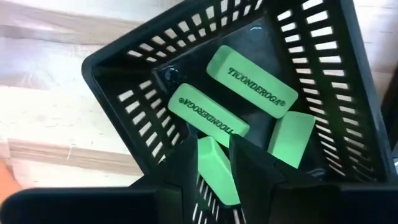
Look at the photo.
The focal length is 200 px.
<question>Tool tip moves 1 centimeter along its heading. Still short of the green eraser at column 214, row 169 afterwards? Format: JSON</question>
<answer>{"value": true}</answer>
